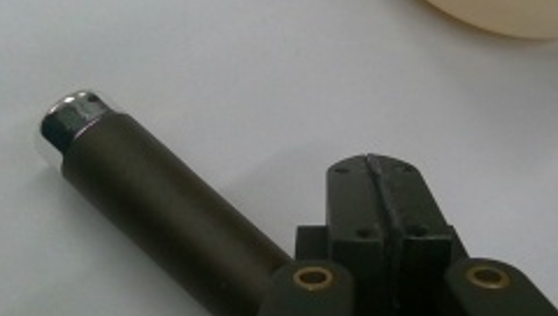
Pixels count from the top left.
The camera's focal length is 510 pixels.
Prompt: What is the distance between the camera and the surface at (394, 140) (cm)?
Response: 13.4 centimeters or so.

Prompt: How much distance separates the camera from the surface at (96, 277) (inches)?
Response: Depth: 4.2 inches.

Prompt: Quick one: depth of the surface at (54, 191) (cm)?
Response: It's about 11.5 centimeters away.

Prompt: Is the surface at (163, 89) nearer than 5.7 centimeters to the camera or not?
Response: no

